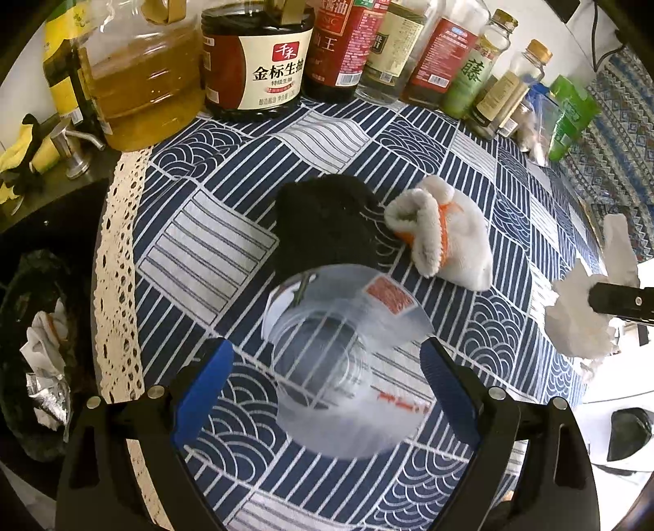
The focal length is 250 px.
Question: The spot at pixel (x=352, y=104) or the spot at pixel (x=272, y=266): which one is farther away from the camera?
Answer: spot at pixel (x=352, y=104)

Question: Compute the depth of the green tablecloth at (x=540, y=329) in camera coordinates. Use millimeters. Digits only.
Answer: Green tablecloth not visible

Question: Can you see the blue patterned tablecloth?
Answer: Yes

